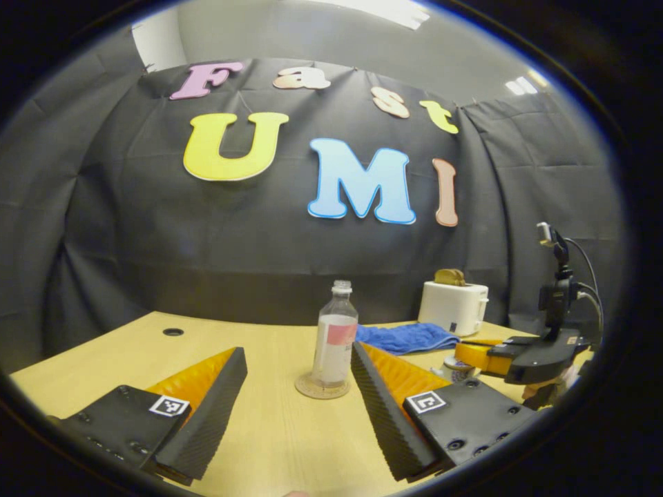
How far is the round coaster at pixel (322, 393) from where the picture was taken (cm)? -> 30.0
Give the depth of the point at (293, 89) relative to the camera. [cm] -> 67.2
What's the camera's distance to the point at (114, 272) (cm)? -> 47.3
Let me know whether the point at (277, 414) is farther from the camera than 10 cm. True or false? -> true
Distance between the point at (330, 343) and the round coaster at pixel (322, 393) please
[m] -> 0.111
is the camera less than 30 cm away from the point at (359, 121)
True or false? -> false
